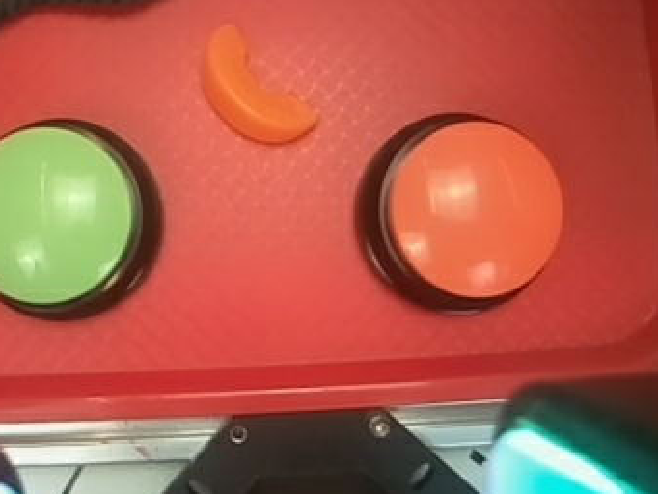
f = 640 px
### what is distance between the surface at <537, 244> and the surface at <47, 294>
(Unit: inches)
8in

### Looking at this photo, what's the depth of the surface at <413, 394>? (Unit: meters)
0.28m

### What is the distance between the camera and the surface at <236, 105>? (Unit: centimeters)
28cm

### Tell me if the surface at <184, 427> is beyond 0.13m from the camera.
Yep

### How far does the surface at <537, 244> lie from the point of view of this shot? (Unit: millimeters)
267mm

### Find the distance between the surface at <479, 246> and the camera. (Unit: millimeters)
264mm

